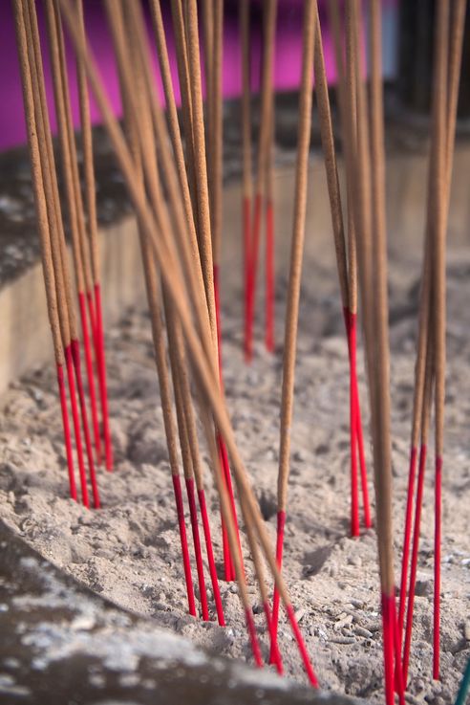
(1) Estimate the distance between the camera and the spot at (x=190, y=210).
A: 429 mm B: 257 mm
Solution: A
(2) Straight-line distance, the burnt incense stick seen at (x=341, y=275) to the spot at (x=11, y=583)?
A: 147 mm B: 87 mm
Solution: A
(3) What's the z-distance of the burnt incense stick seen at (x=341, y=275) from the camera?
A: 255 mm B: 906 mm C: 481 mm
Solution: C
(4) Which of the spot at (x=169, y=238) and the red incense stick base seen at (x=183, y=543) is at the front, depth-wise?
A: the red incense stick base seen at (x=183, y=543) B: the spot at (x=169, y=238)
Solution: B
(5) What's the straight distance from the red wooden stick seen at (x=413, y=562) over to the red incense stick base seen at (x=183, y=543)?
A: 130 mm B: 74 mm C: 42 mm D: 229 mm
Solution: B
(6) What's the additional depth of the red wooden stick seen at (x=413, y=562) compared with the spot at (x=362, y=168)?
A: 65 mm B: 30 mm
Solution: A
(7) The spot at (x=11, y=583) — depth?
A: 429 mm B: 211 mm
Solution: A
